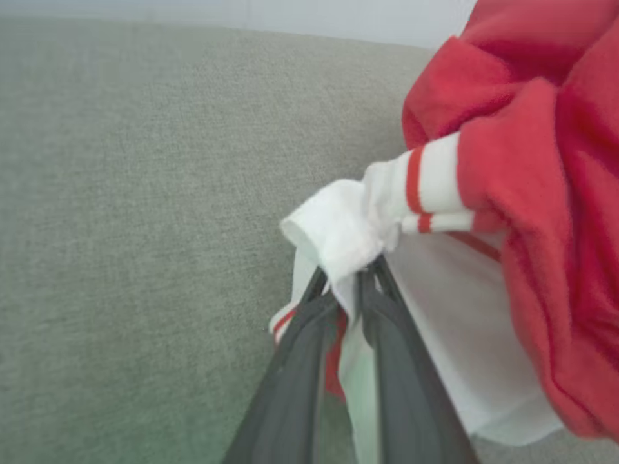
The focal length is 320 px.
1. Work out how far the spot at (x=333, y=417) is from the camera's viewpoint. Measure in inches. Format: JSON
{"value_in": 4.2}
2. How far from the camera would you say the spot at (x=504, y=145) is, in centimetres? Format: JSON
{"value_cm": 7.7}
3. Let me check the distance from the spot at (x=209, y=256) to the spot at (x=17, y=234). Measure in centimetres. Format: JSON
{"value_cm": 6.6}
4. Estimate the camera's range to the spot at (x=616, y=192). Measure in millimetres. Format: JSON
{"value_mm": 70}
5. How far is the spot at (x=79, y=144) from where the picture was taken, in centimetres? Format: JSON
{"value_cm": 14.9}
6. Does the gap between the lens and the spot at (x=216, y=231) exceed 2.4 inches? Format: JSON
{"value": true}
